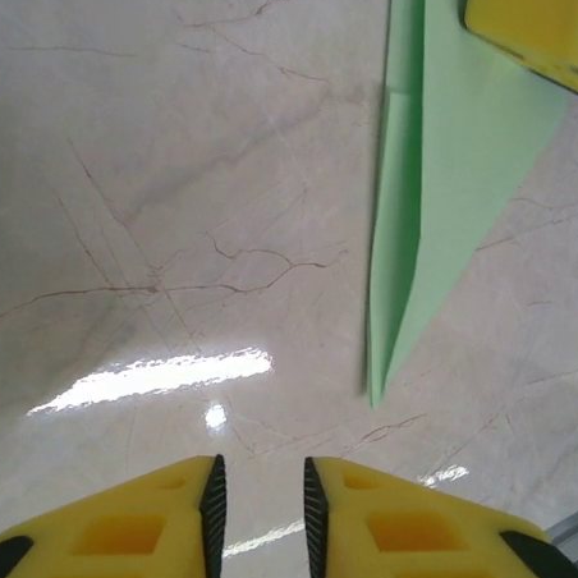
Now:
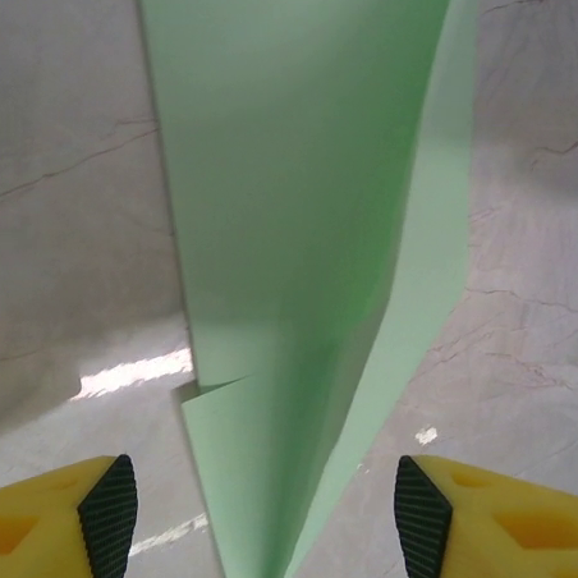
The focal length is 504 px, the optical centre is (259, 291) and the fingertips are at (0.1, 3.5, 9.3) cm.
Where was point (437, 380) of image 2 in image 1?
[547, 239]
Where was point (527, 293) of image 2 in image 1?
out of view
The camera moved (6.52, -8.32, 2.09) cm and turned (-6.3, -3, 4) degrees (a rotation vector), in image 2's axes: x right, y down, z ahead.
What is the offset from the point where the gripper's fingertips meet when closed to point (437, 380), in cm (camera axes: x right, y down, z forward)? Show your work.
Match in image 1: (547, 239)
Lens distortion: small
Without the rotation = (547, 239) rotated by (6.3, 3, -4) degrees = (583, 157)
Parallax in y = 157 − 380 = -223 px
Pixels from centre = 157 − 291 = -134 px
Depth = (focal length × move down − pixels from centre × move ahead) ÷ parallax = (504 × (-8.32) − (-134) × 2.09) ÷ (-223) = (-4193.28 − (-280.06)) ÷ (-223) = -3913.22 ÷ (-223) = 17.5 cm
Right of the camera = (x − centre x) × depth ÷ focal length = (437 − 259) × 17.5 ÷ 504 = 6.2 cm
Down from the camera = (y − centre y) × depth ÷ focal length = (380 − 291) × 17.5 ÷ 504 = 3.1 cm
Offset = (right, down, depth) − fingertips = (6.2, 3.1, 17.5) − (0.1, 3.5, 9.3) = (6.1, -0.4, 8.2) cm
Is that point where the fingertips would close? no
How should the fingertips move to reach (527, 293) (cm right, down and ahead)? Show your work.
Match in image 1: out of view, so can't triangulate
Estimated depth ≈ 18.9 cm
Right of the camera = (x − centre x) × depth ÷ focal length = (527 − 259) × 18.9 ÷ 504 = 10.0 cm
Down from the camera = (y − centre y) × depth ÷ focal length = (293 − 291) × 18.9 ÷ 504 = 0.1 cm
Offset = (right, down, depth) − fingertips = (10.0, 0.1, 18.9) − (0.1, 3.5, 9.3) = (9.9, -3.4, 9.6) cm
Is that point where the fingertips would close? no
